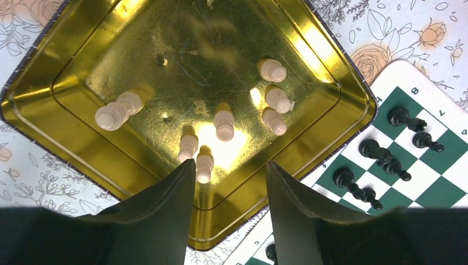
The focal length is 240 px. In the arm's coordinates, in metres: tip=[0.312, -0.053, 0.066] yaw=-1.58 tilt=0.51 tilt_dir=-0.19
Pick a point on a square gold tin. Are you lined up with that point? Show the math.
Square gold tin: pixel (176, 51)
Going straight down, the gripper lands at: (226, 132)
Offset right in the picture: about -0.037 m
Offset up in the picture: about 0.066 m
Picture right, in the arm's axes = (cos(yaw), sin(yaw)) = (cos(-1.58), sin(-1.58)) = (-0.009, -1.000)
Picture up, in the arm's axes = (-sin(yaw), cos(yaw)) = (1.000, -0.009)
Move = offset right * picture right + offset up * picture up = -0.037 * (-0.009, -1.000) + 0.066 * (1.000, -0.009) = (0.066, 0.036) m
Goal = tip + move = (0.312, -0.053) + (0.066, 0.036) = (0.378, -0.017) m
Distance to move = sqrt(0.066^2 + 0.036^2) = 0.075 m
Lined up (within 0.02 m)? 0.075 >= 0.02, so no
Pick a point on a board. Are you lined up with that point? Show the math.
Board: pixel (436, 189)
Going straight down, the gripper lands at: (226, 132)
Offset right in the picture: about 0.218 m
Offset up in the picture: about -0.070 m
Picture right, in the arm's axes = (cos(yaw), sin(yaw)) = (cos(-1.58), sin(-1.58)) = (-0.009, -1.000)
Picture up, in the arm's axes = (-sin(yaw), cos(yaw)) = (1.000, -0.009)
Move = offset right * picture right + offset up * picture up = 0.218 * (-0.009, -1.000) + (-0.070) * (1.000, -0.009) = (-0.072, -0.217) m
Goal = tip + move = (0.312, -0.053) + (-0.072, -0.217) = (0.240, -0.270) m
Distance to move = sqrt((-0.072)^2 + (-0.217)^2) = 0.229 m
Lined up (within 0.02 m)? 0.229 >= 0.02, so no
